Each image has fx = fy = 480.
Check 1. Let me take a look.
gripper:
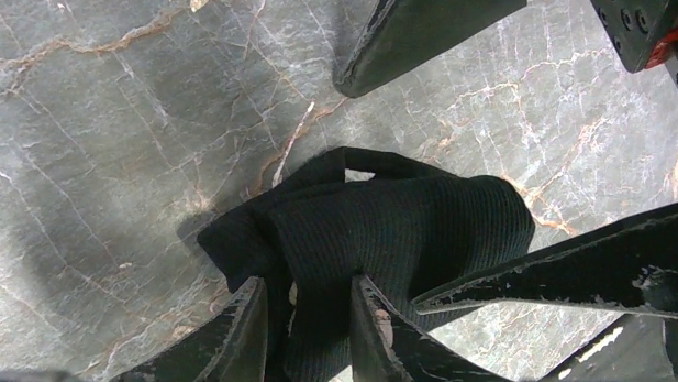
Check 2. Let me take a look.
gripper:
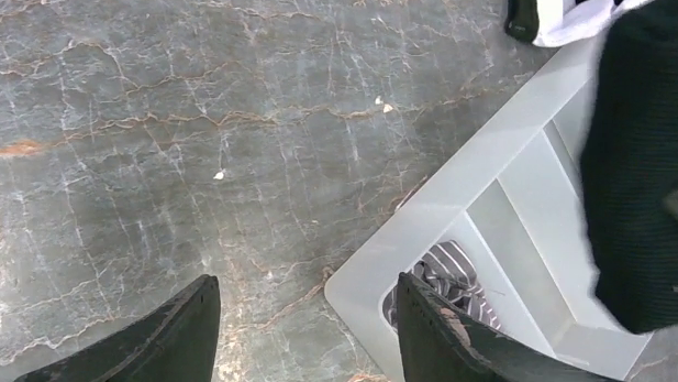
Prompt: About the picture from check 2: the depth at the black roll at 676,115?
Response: around 14 centimetres

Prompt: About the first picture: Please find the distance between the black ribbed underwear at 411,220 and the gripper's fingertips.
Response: around 4 centimetres

